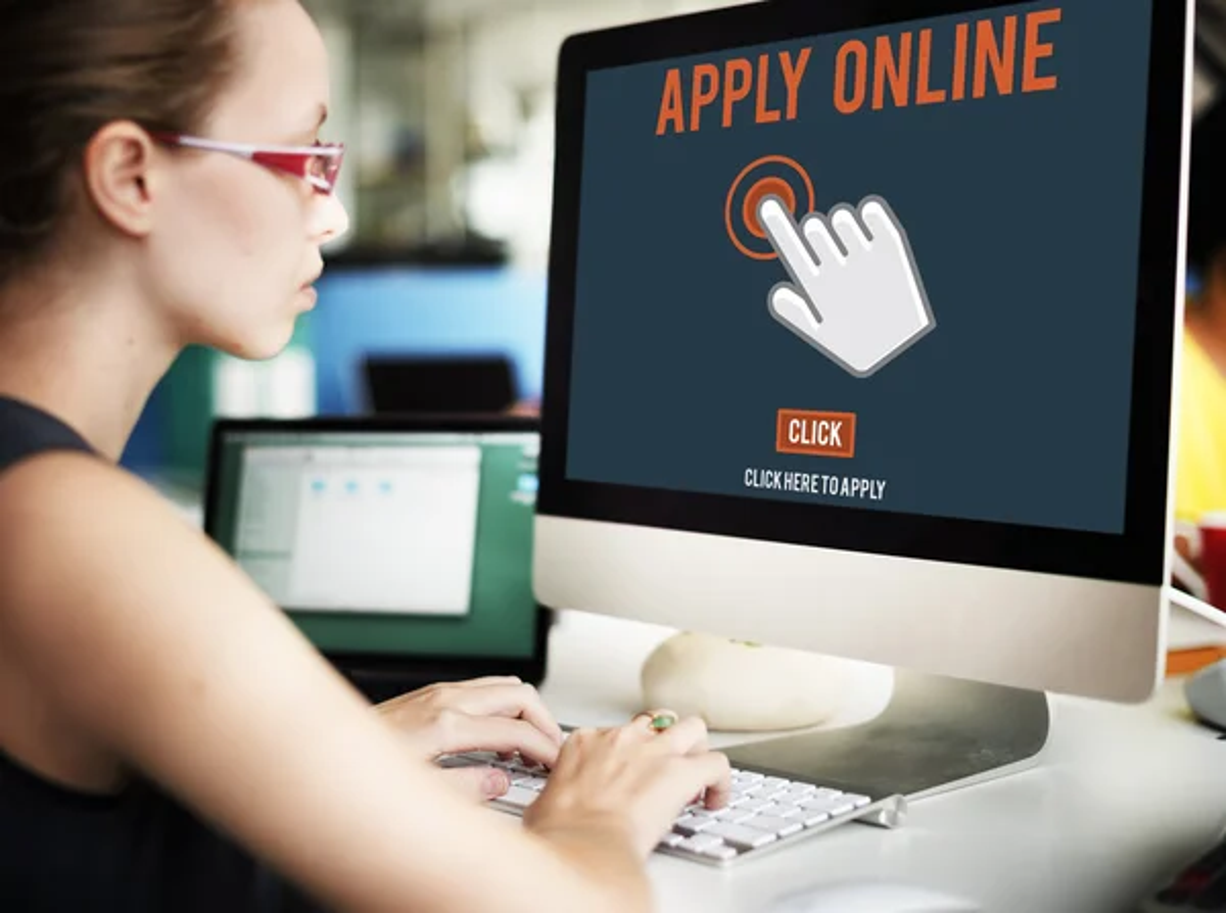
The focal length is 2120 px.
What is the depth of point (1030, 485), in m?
1.217
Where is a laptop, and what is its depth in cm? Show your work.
Location: (389, 542)
Edges: (209, 452), (548, 615)
Apparent span = √((548 - 209)² + (615 - 452)²) = 376 px
Actual span ≈ 28.5 cm
Depth = focal length · actual span / apparent span = 2120 · 28.5 / 376 = 160.7 cm
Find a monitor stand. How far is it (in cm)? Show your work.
Location: (914, 740)
Edges: (734, 764), (1049, 719)
Apparent span = √((1049 - 734)² + (764 - 719)²) = 318 px
Actual span ≈ 20.1 cm
Depth = focal length · actual span / apparent span = 2120 · 20.1 / 318 = 134.0 cm
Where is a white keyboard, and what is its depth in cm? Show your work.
Location: (730, 826)
Edges: (440, 760), (898, 822)
Apparent span = √((898 - 440)² + (822 - 760)²) = 462 px
Actual span ≈ 25.4 cm
Depth = focal length · actual span / apparent span = 2120 · 25.4 / 462 = 116.6 cm
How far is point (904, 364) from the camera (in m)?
1.272
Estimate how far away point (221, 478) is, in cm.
165.1
